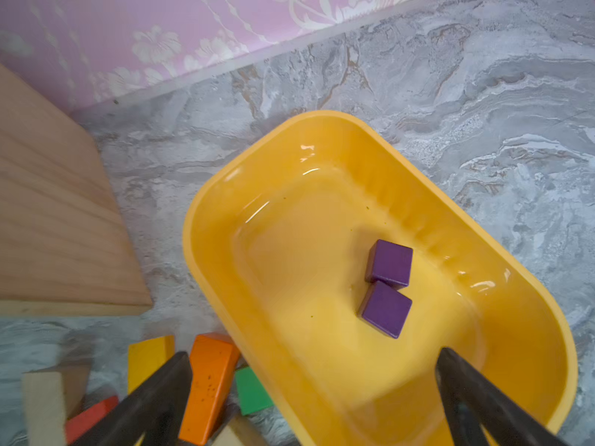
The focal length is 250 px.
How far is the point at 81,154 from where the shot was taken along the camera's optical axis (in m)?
0.252

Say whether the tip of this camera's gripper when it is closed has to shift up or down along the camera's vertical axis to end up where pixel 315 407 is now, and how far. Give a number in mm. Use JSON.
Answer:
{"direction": "down", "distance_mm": 67}

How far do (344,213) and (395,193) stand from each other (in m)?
0.052

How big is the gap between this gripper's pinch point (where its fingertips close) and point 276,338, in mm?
113

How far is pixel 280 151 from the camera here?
0.212 metres

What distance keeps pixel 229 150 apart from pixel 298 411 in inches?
9.02

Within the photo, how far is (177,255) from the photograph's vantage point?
0.243 meters

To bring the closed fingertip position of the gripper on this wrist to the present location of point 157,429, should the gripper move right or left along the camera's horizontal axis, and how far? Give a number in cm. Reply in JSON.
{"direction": "left", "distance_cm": 5.1}

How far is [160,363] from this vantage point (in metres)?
0.202

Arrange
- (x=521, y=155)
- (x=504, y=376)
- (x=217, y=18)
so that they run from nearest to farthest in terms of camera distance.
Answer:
(x=504, y=376) < (x=521, y=155) < (x=217, y=18)

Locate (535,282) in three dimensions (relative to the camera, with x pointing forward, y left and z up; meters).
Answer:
(0.147, -0.149, -0.035)

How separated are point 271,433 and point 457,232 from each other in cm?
19.6

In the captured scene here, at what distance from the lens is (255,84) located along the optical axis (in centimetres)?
30.1

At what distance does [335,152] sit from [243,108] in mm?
129

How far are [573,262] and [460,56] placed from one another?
0.802 feet

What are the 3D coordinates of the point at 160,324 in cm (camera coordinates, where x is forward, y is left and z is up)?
(22.6, 11.7, -8.1)

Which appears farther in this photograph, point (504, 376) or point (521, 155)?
point (521, 155)

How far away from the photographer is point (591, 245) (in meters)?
0.212

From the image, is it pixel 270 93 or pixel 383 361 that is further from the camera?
pixel 270 93

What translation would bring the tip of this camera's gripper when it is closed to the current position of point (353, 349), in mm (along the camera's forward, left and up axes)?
(107, -39, -47)

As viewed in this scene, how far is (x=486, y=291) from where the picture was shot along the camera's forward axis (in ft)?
0.599

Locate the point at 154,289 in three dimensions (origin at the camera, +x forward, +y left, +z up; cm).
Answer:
(23.5, 12.7, -5.5)

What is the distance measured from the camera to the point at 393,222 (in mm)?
229

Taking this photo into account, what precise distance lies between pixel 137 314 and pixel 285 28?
0.350 metres

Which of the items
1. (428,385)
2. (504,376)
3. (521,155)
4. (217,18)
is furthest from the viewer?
(217,18)

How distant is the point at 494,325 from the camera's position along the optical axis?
0.185 metres

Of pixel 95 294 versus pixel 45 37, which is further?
pixel 45 37
